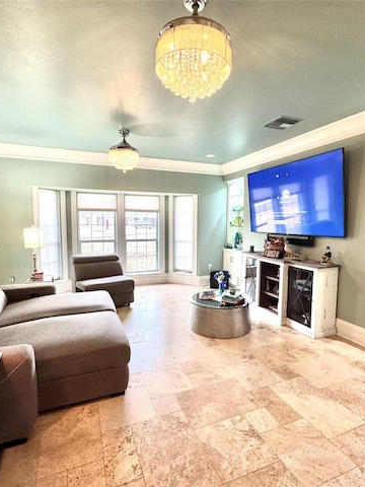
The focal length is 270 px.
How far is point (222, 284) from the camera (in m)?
3.84
